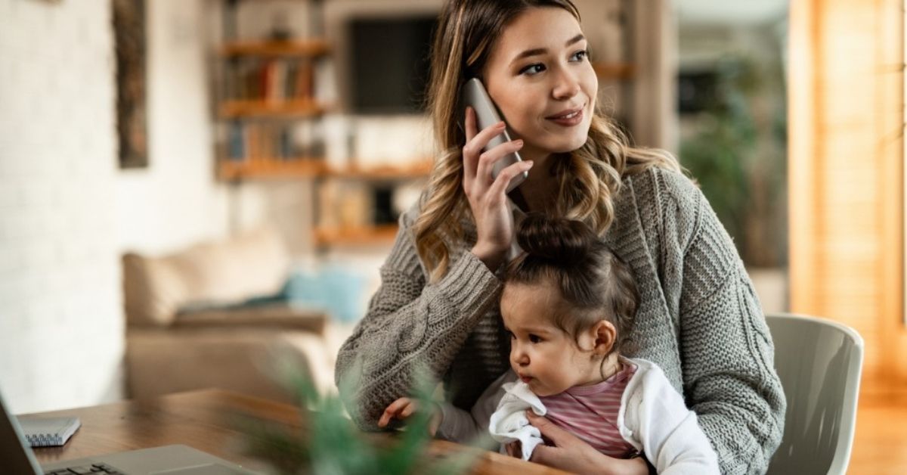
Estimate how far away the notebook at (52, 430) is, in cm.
130.4
